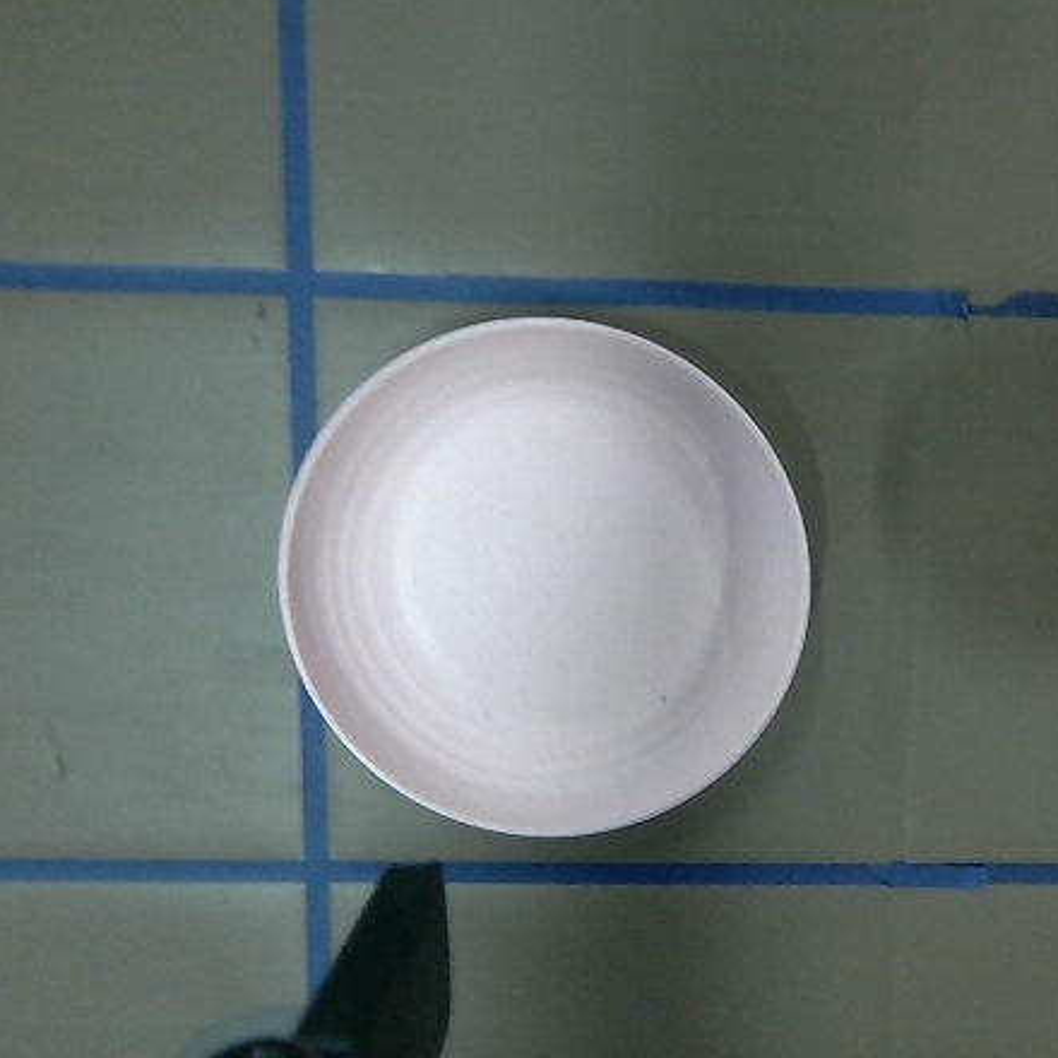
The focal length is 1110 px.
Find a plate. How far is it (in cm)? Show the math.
Pixel: (544, 542)
Edge pixels: (280, 577), (809, 577)
Size in the image = 809 - 280 = 529 px
Physical size: about 20.0 cm
Depth = focal length * physical size / size in the image = 1110 * 20.0 / 529 = 42.0 cm
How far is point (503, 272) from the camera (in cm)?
43.1
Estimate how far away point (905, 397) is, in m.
0.445
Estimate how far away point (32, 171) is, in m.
0.417
